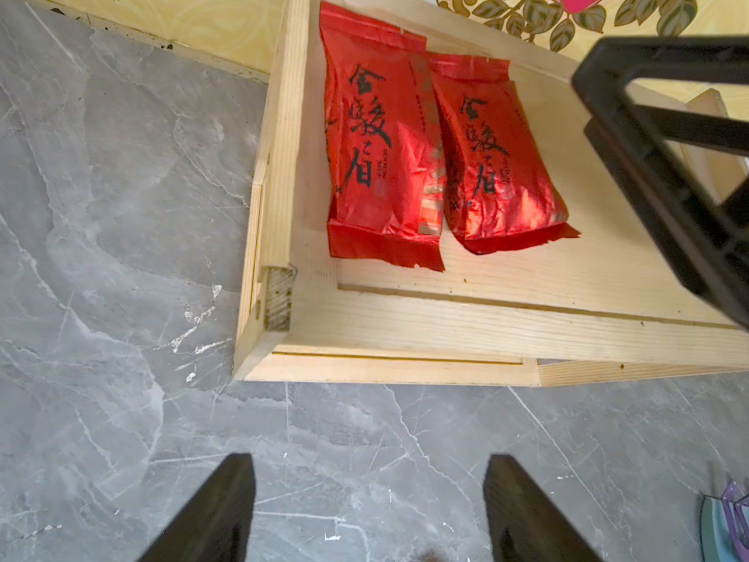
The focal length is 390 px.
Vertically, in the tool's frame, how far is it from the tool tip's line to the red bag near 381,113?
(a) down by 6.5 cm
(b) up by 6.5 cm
(b) up by 6.5 cm
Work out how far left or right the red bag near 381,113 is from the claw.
right by 0.7 cm
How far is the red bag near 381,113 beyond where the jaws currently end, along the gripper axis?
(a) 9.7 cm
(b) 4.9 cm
(a) 9.7 cm
